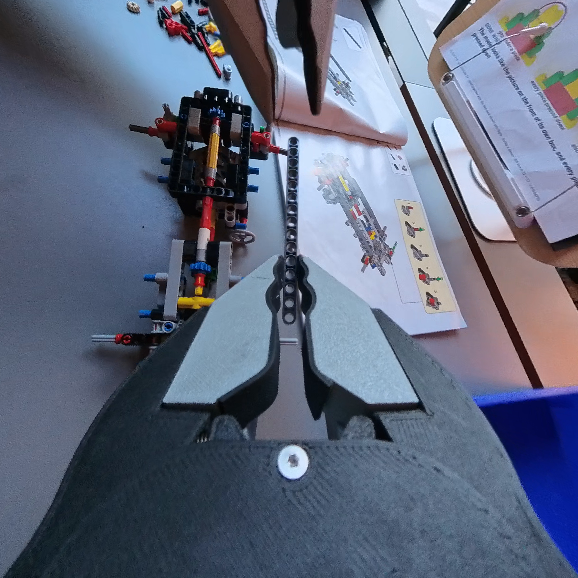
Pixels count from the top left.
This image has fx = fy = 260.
The 3D distance between the spot at (114,125) and the spot at (541,148) comes to 43 centimetres.
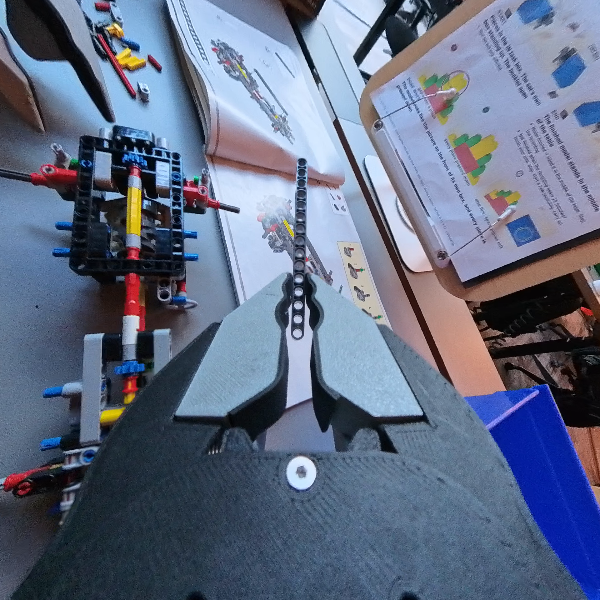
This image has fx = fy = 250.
The 3D distance between the spot at (546,21) and the spot at (248,374) comes to 47 centimetres.
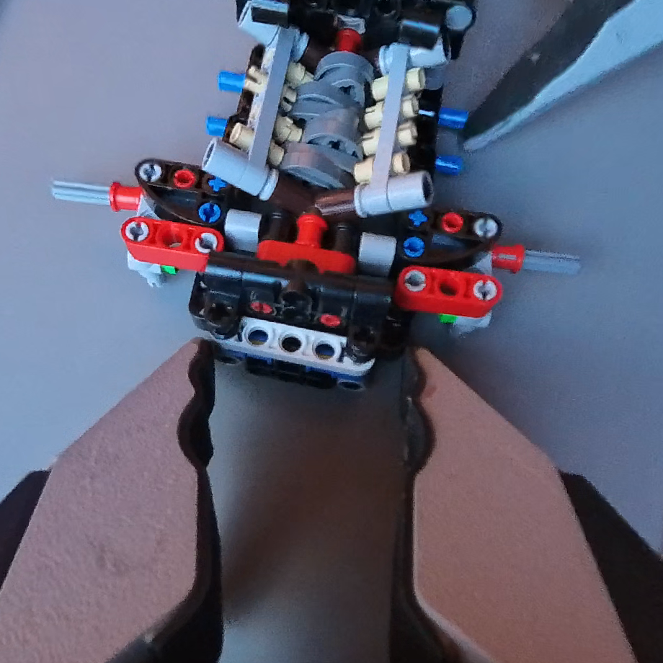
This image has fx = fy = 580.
The 3D distance between the spot at (362,392) and the spot at (94,75) comes to 12 centimetres.
